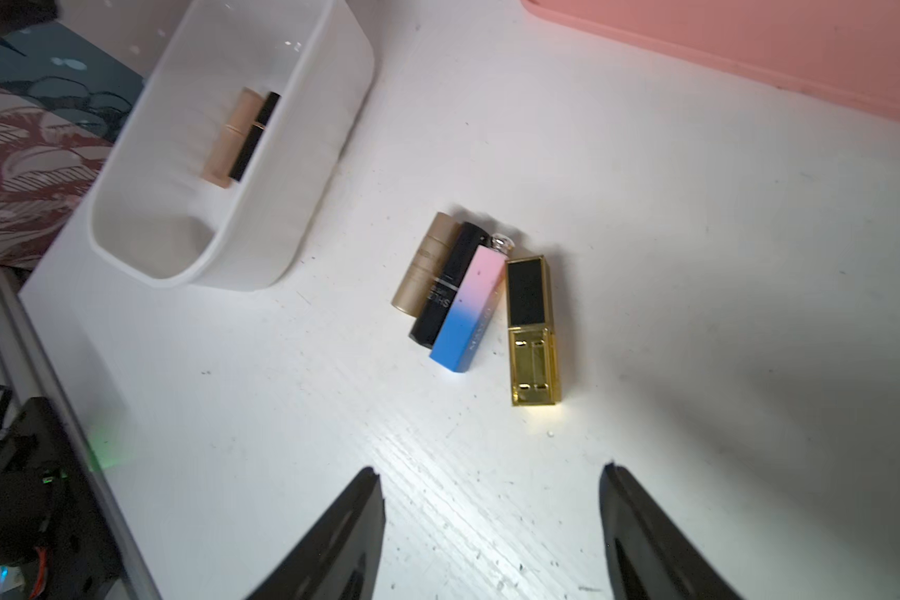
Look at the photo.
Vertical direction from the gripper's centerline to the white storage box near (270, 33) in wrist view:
up
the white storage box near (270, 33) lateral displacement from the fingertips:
left: 20.9 cm
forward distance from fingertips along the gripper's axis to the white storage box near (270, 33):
32.6 cm
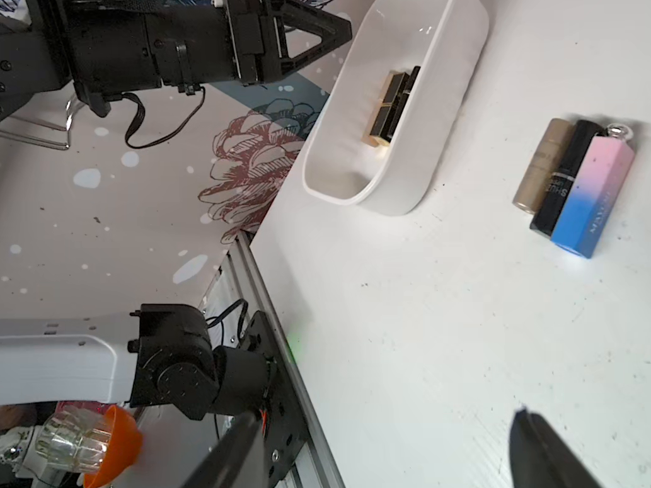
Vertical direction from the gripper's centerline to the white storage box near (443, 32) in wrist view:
up
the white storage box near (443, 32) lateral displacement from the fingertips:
right: 4.8 cm
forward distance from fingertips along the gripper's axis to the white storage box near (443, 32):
32.8 cm
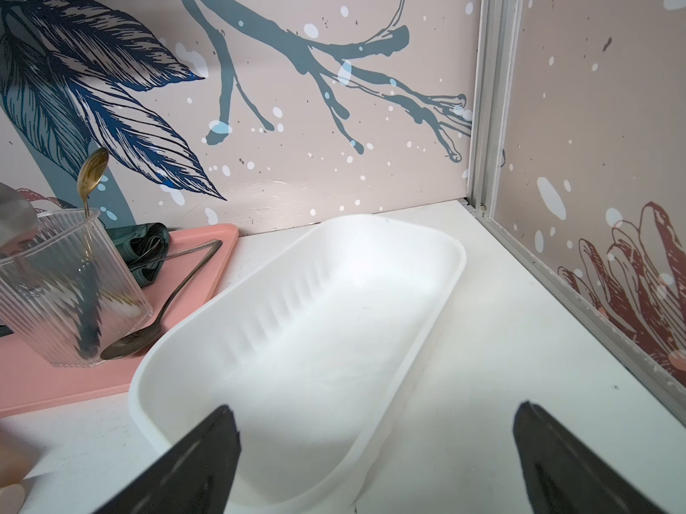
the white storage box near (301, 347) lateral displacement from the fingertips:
left: 7.2 cm
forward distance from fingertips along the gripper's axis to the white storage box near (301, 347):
14.4 cm
